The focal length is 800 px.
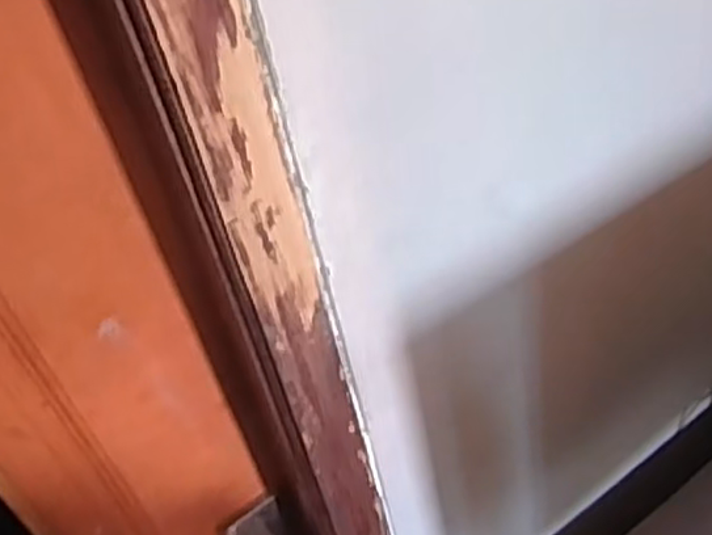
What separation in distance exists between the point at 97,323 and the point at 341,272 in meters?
0.143

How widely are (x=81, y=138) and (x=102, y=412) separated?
7.15 inches

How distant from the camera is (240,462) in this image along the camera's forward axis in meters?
0.622

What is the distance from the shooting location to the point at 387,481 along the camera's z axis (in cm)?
61.5

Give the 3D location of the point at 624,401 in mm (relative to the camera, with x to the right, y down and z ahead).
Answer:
(310, 156, 883)

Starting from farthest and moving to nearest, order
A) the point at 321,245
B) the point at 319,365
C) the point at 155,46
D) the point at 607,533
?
the point at 607,533
the point at 319,365
the point at 321,245
the point at 155,46

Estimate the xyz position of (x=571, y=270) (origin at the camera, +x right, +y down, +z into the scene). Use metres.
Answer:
(0.240, 0.004, 0.868)

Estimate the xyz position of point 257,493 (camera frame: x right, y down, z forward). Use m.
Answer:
(-0.073, 0.180, 0.651)

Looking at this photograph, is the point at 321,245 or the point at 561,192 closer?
the point at 321,245

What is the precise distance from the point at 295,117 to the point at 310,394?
0.609ft

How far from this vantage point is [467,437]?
642 mm

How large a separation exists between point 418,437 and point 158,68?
339 mm

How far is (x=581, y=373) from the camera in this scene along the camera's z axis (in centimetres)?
87.6

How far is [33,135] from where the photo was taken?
431 millimetres

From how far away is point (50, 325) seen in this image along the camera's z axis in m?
0.490

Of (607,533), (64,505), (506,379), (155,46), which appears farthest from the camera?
(607,533)

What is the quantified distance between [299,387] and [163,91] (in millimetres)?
204

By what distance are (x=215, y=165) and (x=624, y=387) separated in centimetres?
63.5

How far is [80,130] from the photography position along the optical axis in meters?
0.443

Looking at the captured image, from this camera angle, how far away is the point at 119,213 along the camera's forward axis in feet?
1.557

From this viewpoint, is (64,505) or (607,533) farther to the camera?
(607,533)

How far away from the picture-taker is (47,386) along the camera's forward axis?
0.517 m

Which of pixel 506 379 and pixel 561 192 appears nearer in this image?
pixel 561 192
